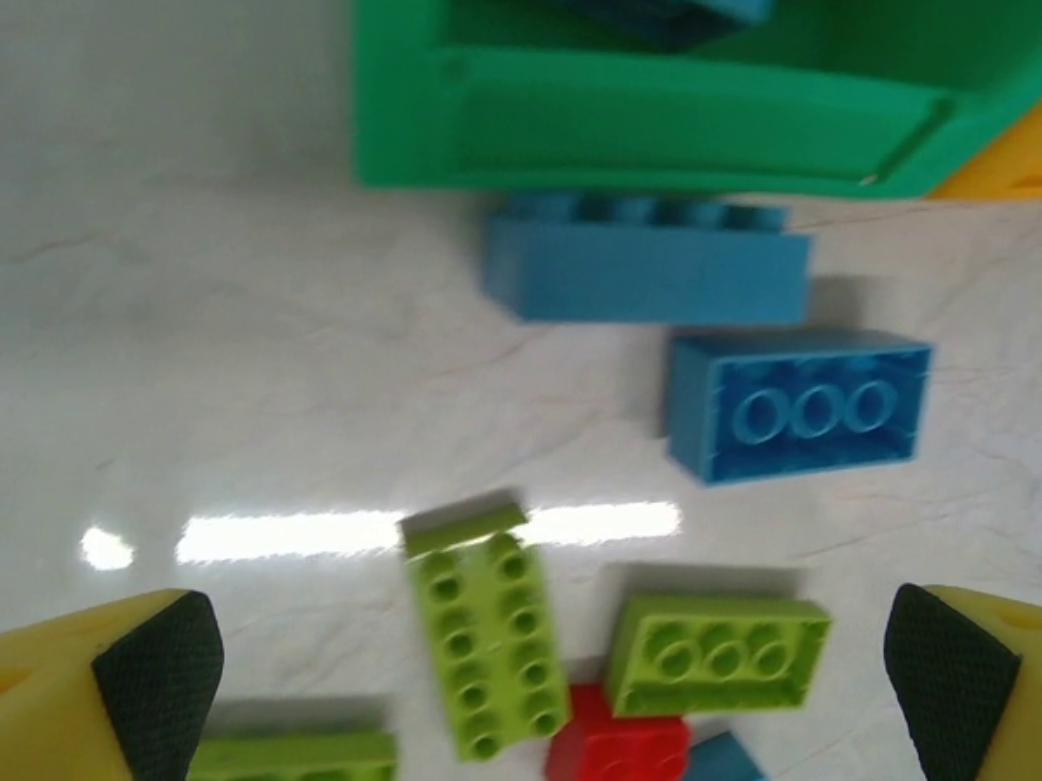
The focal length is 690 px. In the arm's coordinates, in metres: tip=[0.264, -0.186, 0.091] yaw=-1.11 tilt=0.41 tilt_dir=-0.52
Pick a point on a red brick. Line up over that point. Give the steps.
Red brick: at (618, 750)
Where the gripper would land: (442, 446)
Gap right in the image ≈ 0.040 m
Gap up in the image ≈ -0.084 m
Image right, in the arm's axes = (cos(yaw), sin(yaw)) = (cos(-1.11), sin(-1.11)) = (0.445, -0.896)
Image up, in the arm's axes = (-sin(yaw), cos(yaw)) = (0.896, 0.445)
Move = gap right · image right + gap up · image up = 0.040 · (0.445, -0.896) + (-0.084) · (0.896, 0.445) = (-0.057, -0.073) m
New position = tip + move = (0.264, -0.186) + (-0.057, -0.073) = (0.207, -0.259) m
Length of the move = √((-0.057)² + (-0.073)²) = 0.093 m
Lined up before moving (within 0.02 m)? 0.093 ≥ 0.02, so no
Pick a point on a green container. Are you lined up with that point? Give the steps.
Green container: at (644, 120)
Where the gripper would land: (442, 446)
Gap right in the image ≈ 0.030 m
Gap up in the image ≈ 0.069 m
Image right, in the arm's axes = (cos(yaw), sin(yaw)) = (cos(-1.11), sin(-1.11)) = (0.445, -0.896)
Image up, in the arm's axes = (-sin(yaw), cos(yaw)) = (0.896, 0.445)
Move = gap right · image right + gap up · image up = 0.030 · (0.445, -0.896) + 0.069 · (0.896, 0.445) = (0.075, 0.004) m
New position = tip + move = (0.264, -0.186) + (0.075, 0.004) = (0.339, -0.182) m
Length of the move = √(0.075² + 0.004²) = 0.075 m
Lined up (within 0.02 m)? 0.075 ≥ 0.02, so no
